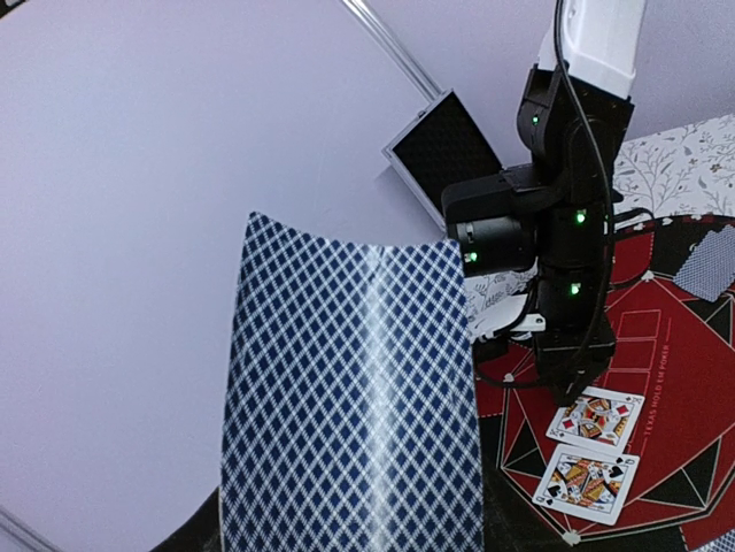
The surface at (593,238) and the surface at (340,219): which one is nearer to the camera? surface at (593,238)
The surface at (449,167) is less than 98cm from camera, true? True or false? true
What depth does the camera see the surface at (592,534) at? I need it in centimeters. 22.3
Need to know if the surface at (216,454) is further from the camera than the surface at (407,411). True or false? true
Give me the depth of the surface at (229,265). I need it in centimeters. 60.9
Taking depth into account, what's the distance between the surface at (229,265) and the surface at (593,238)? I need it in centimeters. 52.7
